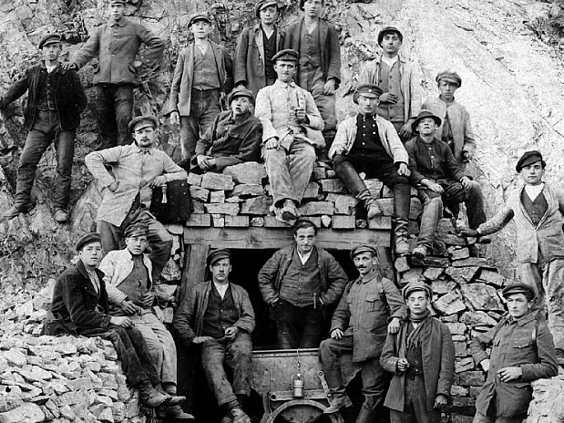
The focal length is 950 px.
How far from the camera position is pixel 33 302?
10448mm

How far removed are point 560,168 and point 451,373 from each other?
547 cm

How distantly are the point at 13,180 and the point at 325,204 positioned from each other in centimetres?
466

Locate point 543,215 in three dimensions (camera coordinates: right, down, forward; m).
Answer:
(2.84, 0.04, 10.31)

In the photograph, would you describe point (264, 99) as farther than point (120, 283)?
Yes

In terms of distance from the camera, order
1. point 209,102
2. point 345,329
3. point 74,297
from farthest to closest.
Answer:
point 209,102 > point 345,329 > point 74,297

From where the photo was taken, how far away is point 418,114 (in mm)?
11910

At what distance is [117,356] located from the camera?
9.20 m

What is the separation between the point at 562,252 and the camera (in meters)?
10.3

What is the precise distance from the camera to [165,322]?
10.9 meters

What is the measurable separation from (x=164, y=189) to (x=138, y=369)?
9.11 feet

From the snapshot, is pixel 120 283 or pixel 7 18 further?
pixel 7 18

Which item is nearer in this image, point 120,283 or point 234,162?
point 120,283

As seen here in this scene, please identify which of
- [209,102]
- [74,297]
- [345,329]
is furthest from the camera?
[209,102]

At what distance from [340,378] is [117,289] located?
109 inches

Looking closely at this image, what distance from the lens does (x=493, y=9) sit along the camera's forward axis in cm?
1649

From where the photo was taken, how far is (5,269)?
12732 mm

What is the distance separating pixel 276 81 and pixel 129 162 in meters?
2.30

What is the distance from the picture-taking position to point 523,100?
15.0 m

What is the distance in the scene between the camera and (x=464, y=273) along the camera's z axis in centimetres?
1151

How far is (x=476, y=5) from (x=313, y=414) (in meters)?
8.72

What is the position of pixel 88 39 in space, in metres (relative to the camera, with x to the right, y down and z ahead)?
(-2.74, -2.44, 13.54)

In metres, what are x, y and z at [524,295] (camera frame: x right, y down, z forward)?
(2.40, 0.83, 9.38)
